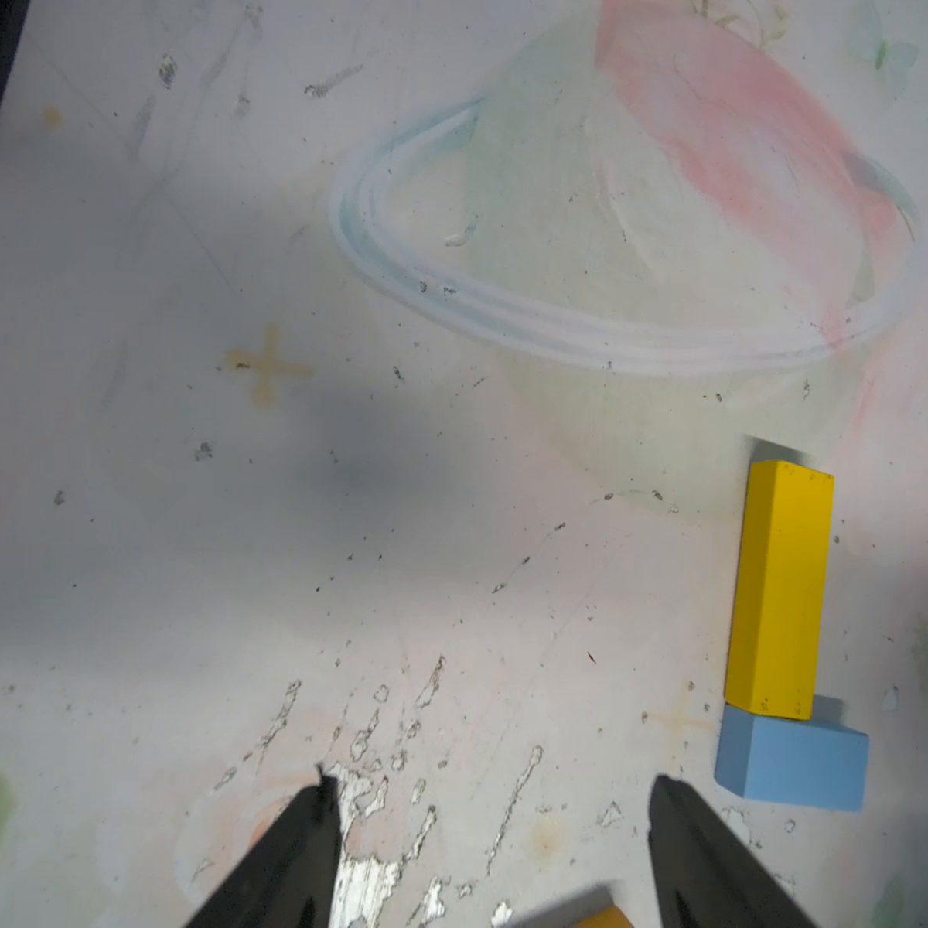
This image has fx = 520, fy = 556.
the light blue block @ (792, 762) left/right of gripper: Right
the light blue block @ (792, 762) forward offset from the fingertips along the approach axis: 0.068 metres
